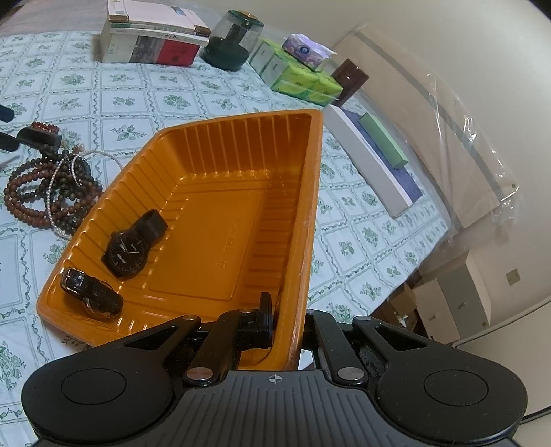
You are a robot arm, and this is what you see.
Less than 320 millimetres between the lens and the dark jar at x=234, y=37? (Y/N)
N.
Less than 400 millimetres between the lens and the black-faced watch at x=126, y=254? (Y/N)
Y.
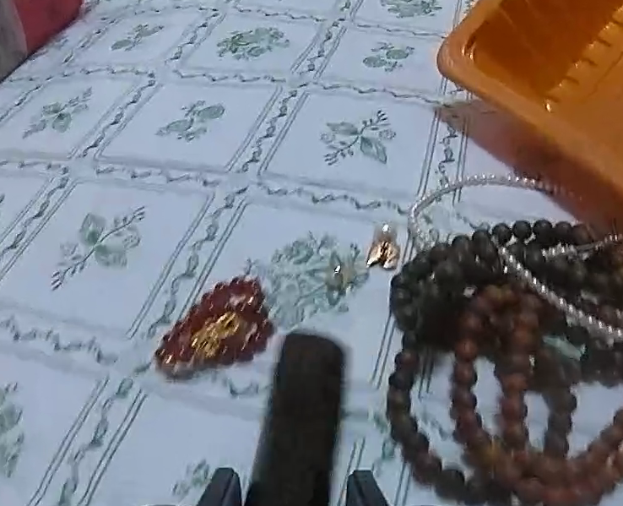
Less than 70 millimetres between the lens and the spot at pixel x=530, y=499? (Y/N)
N.
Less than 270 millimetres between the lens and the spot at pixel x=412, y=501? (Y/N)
Y.
